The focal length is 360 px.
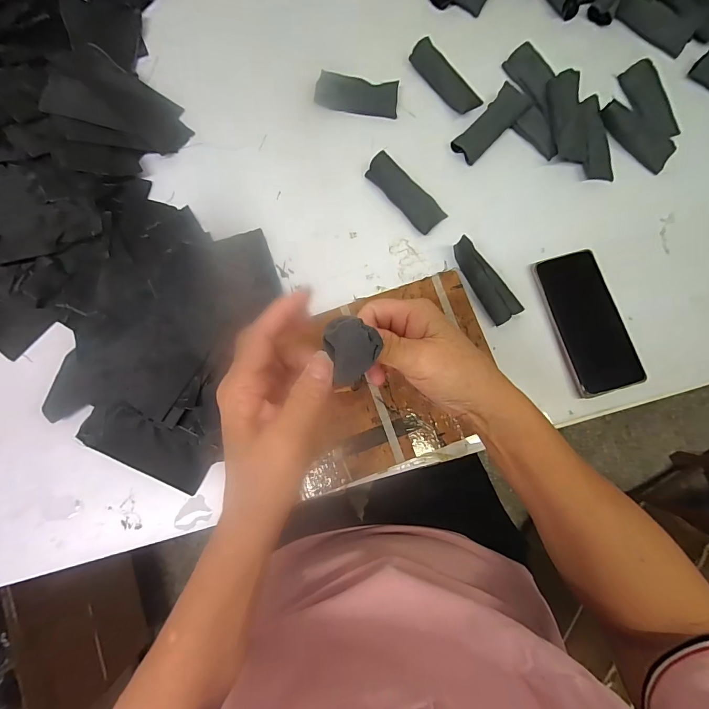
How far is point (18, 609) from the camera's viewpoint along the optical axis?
2.007ft

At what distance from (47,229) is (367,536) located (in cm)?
47.7

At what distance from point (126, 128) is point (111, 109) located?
2.6 centimetres

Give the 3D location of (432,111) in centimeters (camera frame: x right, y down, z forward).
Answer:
(9.9, -30.6, 45.8)

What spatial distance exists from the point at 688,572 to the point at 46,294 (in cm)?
60.7

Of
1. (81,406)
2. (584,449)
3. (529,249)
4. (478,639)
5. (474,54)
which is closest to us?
(478,639)

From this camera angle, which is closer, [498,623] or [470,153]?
[498,623]

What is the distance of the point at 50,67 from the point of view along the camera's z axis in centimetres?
41.5

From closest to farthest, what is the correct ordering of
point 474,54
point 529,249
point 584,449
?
point 529,249 → point 474,54 → point 584,449

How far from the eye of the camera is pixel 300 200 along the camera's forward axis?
1.438 ft

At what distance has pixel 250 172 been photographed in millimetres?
442

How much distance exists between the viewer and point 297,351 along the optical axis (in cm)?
21.4

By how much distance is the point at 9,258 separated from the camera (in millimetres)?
390

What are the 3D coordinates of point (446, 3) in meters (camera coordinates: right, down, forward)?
(0.123, -0.469, 0.484)

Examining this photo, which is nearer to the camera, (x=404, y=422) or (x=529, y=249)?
(x=404, y=422)

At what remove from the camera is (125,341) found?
1.229 ft

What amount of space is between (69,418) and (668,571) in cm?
51.8

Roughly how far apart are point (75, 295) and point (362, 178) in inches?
13.81

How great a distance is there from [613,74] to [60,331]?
0.752m

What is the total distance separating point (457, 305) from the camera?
0.406m

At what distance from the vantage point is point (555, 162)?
45.4cm

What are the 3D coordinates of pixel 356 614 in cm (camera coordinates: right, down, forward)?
(0.2, 18.4, 25.7)

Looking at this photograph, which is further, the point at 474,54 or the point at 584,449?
the point at 584,449
